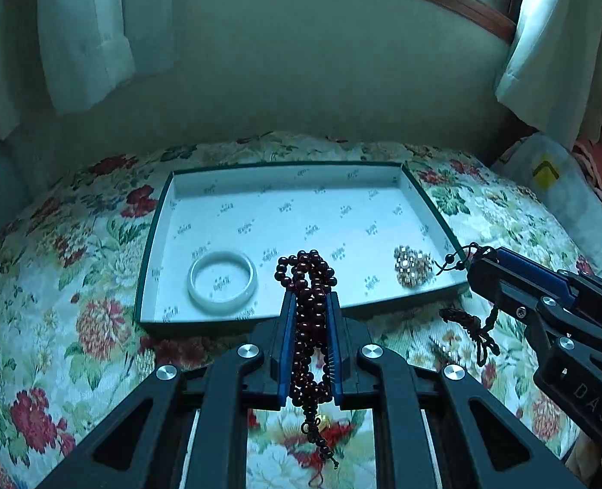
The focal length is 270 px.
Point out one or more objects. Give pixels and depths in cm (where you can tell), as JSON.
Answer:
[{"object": "shallow white-lined tray", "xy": [268, 181], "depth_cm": 35.0}, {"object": "pale jade bangle", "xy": [222, 281]}, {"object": "flowered bedspread", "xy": [75, 323]}, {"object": "dark red bead string", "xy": [309, 302]}, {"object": "knotted cord", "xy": [475, 332]}]

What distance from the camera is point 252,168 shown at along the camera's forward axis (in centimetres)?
33.3

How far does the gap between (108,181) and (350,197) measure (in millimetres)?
420

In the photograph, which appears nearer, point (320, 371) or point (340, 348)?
point (340, 348)

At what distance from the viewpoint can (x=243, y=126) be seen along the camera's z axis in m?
0.500

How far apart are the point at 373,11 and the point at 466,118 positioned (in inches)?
15.60

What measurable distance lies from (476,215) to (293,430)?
1.298 feet

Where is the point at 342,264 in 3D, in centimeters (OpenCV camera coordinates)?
(4.3, 2.1, 27.8)

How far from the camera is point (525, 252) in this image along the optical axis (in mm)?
315

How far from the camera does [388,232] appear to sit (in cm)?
31.3

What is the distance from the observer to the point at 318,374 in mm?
203

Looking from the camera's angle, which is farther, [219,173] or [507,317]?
[219,173]

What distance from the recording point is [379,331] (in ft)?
0.759

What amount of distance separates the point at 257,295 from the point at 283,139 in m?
0.315

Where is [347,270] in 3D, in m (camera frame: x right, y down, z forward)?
(0.048, 0.028, 0.273)

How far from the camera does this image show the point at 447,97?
51.9cm

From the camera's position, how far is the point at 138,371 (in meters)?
0.172

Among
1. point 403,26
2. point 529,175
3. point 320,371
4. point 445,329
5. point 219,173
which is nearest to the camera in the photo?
point 320,371
